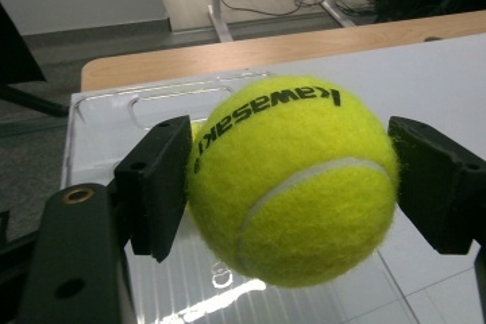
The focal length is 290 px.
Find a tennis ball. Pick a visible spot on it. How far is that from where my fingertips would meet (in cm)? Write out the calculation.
Where the fingertips would meet: pixel (282, 149), depth ~ 10.8 cm
Tennis ball: pixel (292, 170), depth ~ 7.7 cm
Forward = object depth - fingertip depth = 7.7 - 10.8 = -3.1 cm
Right of the fingertips ~ 0.1 cm
Down from the fingertips ~ 0.7 cm
Straight-line distance = sqrt(forward**2 + right**2 + down**2) = sqrt((-3.1)**2 + 0.1**2 + 0.7**2) = 3.2 cm
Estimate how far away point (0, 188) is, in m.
0.980
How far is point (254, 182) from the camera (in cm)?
7.9
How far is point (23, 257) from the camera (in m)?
0.067
